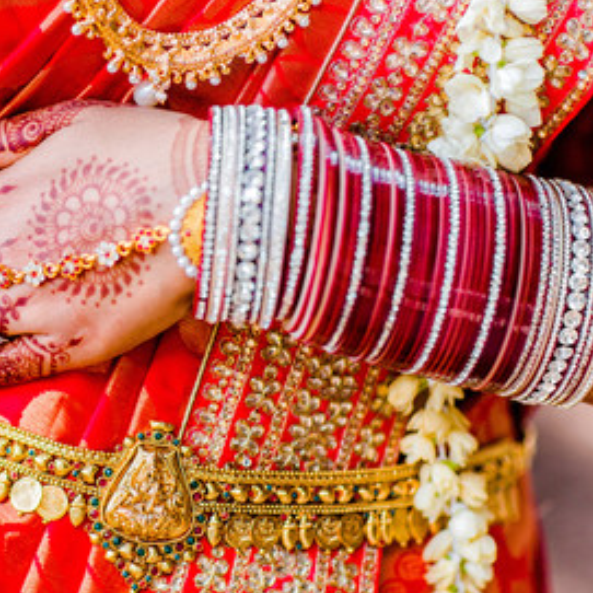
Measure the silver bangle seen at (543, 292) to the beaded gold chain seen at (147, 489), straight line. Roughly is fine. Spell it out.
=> Six inches
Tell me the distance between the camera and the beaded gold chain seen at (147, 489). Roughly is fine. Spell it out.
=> Twenty-two inches
